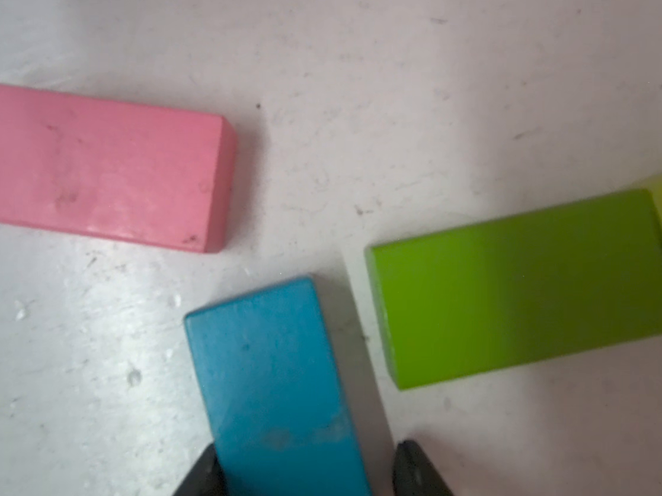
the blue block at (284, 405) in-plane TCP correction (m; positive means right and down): -0.01, -0.02
